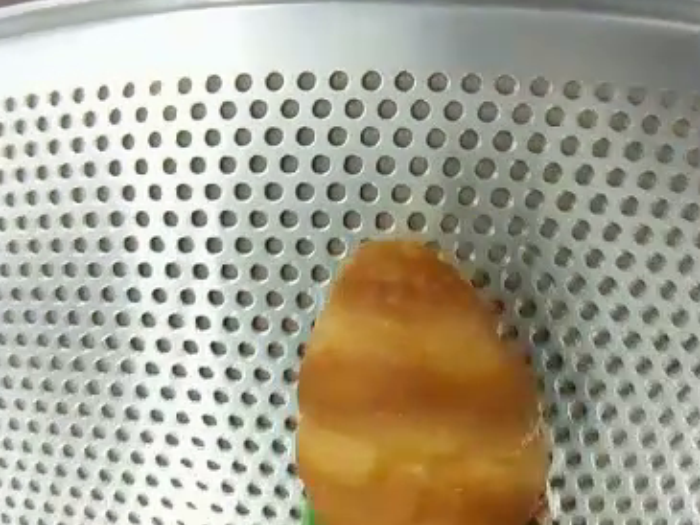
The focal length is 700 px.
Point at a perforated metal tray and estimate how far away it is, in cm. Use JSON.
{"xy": [87, 205], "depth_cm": 17.4}
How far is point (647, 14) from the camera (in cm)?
15.2
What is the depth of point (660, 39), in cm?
15.5
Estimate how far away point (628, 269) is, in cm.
17.2
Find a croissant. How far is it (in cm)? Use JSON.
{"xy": [424, 451], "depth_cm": 12.1}
